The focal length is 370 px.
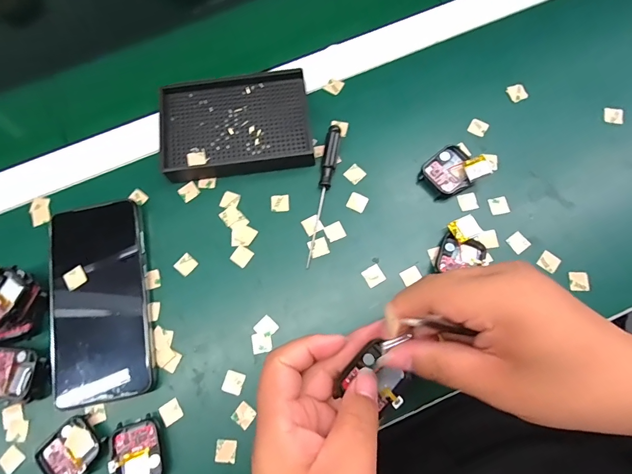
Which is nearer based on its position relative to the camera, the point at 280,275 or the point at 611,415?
the point at 611,415

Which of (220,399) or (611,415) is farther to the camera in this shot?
(220,399)

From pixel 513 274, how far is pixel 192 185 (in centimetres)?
27.3

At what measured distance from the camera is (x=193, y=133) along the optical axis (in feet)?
1.123

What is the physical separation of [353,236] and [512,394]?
0.173 metres

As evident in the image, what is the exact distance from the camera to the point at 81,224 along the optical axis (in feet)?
1.121

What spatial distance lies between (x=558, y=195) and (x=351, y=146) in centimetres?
19.0

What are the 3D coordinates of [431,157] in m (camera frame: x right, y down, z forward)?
(0.104, -0.072, 0.338)

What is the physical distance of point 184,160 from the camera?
337 mm

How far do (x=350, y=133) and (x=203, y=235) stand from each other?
16.8cm

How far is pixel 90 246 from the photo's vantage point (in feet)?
1.132

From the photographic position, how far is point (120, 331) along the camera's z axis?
30.6 cm

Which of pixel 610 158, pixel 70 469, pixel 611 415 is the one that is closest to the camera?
pixel 611 415

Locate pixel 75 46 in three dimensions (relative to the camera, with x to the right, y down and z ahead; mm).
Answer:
(-1114, -885, 1729)

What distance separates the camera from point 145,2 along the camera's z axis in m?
1.783

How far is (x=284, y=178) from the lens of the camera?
0.345 metres

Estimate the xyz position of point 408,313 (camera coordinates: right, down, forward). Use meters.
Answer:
(0.051, 0.042, 0.205)

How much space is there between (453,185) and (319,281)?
0.145 meters

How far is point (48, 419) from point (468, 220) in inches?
14.74

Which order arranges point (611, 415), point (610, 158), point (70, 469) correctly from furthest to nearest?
point (610, 158), point (70, 469), point (611, 415)

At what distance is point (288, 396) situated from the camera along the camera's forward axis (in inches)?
8.20

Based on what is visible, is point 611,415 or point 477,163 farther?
point 477,163

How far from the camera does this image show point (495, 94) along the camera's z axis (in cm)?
35.9
